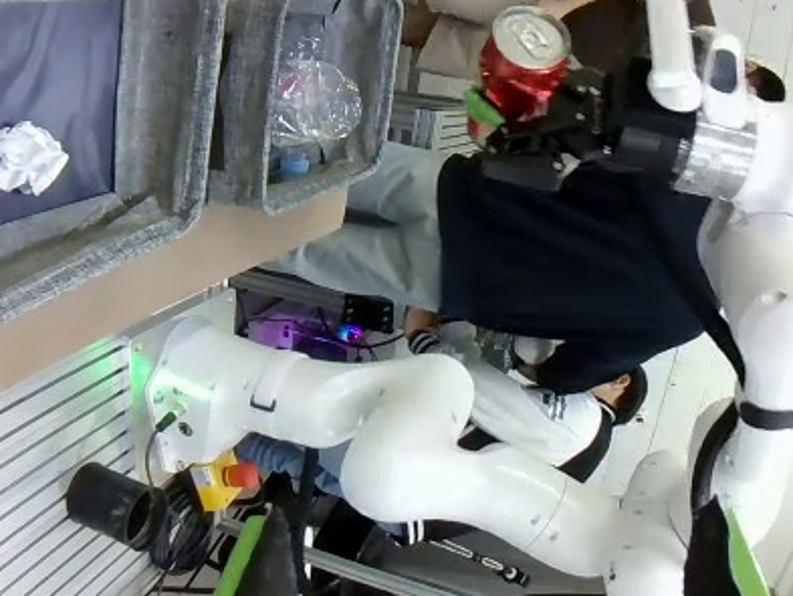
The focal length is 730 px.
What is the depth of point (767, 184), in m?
0.510
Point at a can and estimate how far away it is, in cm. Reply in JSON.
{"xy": [529, 47], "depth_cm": 45.8}
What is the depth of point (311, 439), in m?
0.876
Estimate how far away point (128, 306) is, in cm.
61.8
